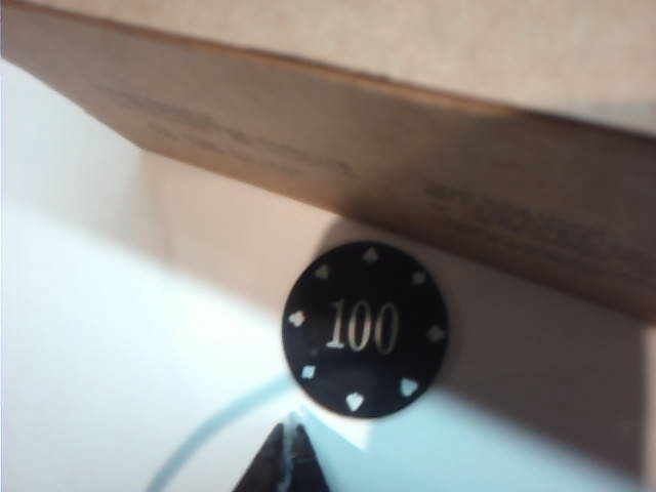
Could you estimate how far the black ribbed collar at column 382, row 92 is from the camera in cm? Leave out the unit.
Black ribbed collar not visible.
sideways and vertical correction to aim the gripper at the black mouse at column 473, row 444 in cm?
Not visible.
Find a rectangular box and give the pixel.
column 410, row 174
